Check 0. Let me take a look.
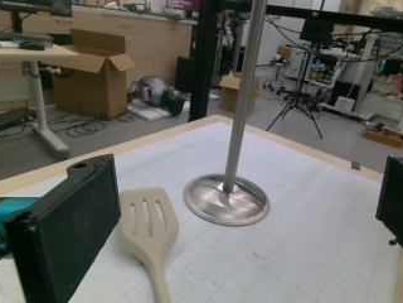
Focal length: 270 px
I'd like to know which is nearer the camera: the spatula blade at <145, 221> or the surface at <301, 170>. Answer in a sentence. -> Comparing how far the spatula blade at <145, 221> and the surface at <301, 170> are from the camera, the nearer is the spatula blade at <145, 221>.
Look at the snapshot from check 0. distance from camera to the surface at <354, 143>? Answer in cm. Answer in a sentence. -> The distance from the camera to the surface at <354, 143> is 260 centimeters.
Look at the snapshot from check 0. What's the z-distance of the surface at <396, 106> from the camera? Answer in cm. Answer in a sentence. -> Measured from the camera, the surface at <396, 106> is 367 centimeters away.
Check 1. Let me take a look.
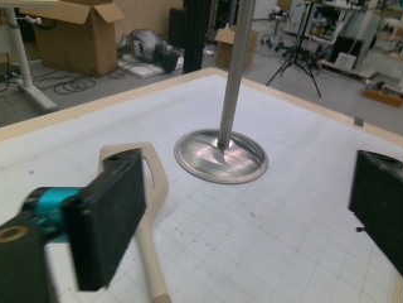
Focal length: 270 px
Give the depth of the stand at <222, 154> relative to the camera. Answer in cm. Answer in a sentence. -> The stand at <222, 154> is at a depth of 42 centimeters.
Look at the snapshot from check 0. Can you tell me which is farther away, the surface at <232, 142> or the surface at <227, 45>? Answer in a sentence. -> As for the surface at <232, 142> and the surface at <227, 45>, the farther away is the surface at <227, 45>.
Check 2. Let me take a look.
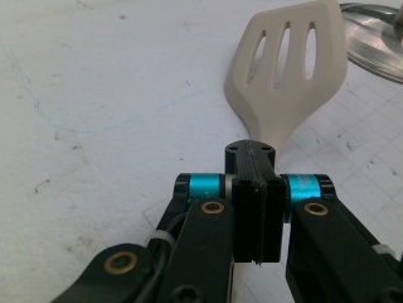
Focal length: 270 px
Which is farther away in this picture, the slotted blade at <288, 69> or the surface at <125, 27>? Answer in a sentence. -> Comparing the slotted blade at <288, 69> with the surface at <125, 27>, the object at greater depth is the surface at <125, 27>.
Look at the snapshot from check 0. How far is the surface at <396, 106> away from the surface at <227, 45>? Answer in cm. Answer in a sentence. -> In the real scene, the surface at <396, 106> and the surface at <227, 45> are separated by 255 centimeters, point to point.
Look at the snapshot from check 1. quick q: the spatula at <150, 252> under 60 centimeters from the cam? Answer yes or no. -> yes
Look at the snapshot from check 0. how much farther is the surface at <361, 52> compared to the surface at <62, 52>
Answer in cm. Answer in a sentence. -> Taking the surface at <62, 52> as the reference, the surface at <361, 52> is farther away by 198 centimeters.
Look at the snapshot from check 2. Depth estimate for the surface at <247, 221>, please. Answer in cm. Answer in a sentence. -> By my estimate, the surface at <247, 221> is 7 centimeters from the camera.
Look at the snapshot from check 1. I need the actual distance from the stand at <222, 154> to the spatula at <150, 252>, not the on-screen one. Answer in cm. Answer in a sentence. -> From the stand at <222, 154> to the spatula at <150, 252> it is 20 centimeters.
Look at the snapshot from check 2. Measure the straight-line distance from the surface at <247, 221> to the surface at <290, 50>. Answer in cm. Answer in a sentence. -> From the surface at <247, 221> to the surface at <290, 50> it is 14 centimeters.
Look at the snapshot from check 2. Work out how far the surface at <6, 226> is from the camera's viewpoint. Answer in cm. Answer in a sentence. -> In camera coordinates, the surface at <6, 226> has a depth of 13 centimeters.
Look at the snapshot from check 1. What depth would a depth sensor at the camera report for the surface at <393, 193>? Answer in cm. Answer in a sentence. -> Relative to the camera, the surface at <393, 193> sits at a depth of 7 centimeters.
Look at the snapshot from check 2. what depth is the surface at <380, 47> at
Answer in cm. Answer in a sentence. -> Seen from the camera, the surface at <380, 47> lies at a depth of 24 centimeters.
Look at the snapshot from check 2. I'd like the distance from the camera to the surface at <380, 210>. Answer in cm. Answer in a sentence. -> Along the camera's viewing axis, the surface at <380, 210> is 14 centimeters out.
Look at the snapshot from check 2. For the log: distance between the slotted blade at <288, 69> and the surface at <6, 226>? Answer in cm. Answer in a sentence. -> Measured in 3D, the distance from the slotted blade at <288, 69> to the surface at <6, 226> is 17 centimeters.
